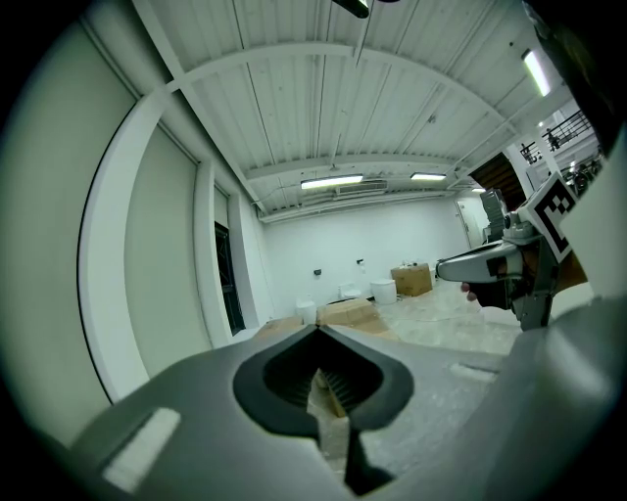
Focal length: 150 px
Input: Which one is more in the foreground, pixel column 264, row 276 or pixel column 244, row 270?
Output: The closer one is pixel column 244, row 270.
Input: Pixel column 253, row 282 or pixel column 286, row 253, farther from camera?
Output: Farther: pixel column 286, row 253
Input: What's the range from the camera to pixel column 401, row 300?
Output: That's 2.79 metres.
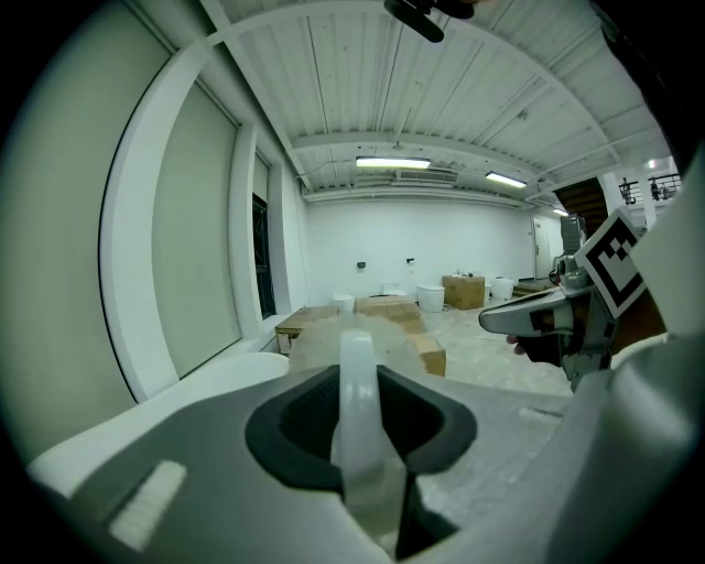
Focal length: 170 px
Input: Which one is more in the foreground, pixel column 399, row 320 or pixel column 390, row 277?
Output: The closer one is pixel column 399, row 320.
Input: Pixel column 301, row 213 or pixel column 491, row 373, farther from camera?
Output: Farther: pixel column 301, row 213
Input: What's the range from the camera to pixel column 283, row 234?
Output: That's 2.03 metres.
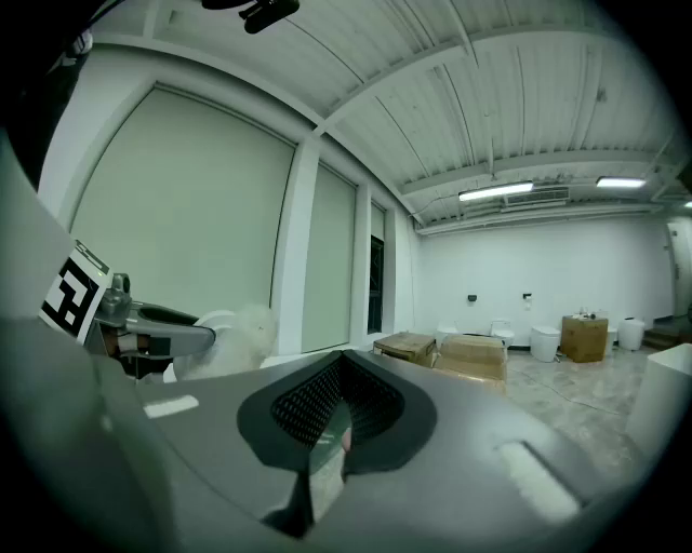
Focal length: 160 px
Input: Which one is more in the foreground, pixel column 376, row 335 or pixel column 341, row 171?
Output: The closer one is pixel column 341, row 171.
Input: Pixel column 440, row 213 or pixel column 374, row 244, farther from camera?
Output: Farther: pixel column 440, row 213
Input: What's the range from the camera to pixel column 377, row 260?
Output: That's 2.71 metres.
